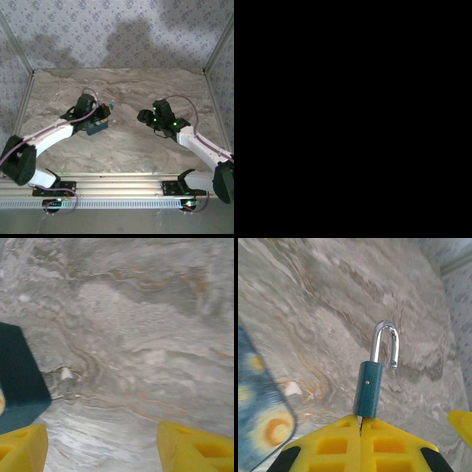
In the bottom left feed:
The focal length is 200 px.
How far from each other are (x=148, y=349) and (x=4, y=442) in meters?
0.18

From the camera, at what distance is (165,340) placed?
218 millimetres

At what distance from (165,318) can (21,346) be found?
233mm

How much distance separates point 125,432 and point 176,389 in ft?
0.25

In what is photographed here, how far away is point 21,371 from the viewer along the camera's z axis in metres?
0.28

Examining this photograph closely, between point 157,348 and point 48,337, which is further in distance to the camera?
point 48,337

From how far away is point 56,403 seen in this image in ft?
0.95

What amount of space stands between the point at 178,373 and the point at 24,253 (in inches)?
14.07

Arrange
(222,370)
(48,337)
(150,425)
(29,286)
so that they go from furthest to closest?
(29,286), (48,337), (150,425), (222,370)

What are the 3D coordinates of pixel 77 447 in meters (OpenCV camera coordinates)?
(-0.053, 0.124, 0.262)

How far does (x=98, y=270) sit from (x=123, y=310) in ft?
0.24

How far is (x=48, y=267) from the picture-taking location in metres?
0.33

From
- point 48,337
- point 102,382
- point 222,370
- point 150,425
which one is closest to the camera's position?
point 222,370

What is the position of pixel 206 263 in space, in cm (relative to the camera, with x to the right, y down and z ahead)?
(8.8, -9.0, 20.5)

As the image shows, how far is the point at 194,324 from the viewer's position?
0.20 m

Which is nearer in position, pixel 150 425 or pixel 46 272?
pixel 150 425

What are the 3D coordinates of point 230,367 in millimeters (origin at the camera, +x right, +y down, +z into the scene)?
(101, 11, 186)

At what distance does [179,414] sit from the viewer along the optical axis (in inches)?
8.01

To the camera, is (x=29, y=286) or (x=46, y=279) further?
(x=29, y=286)

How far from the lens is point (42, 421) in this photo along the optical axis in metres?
0.30

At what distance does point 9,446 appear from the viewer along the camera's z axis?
0.07 m

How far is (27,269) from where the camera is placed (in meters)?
0.36

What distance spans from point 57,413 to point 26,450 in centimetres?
23.1
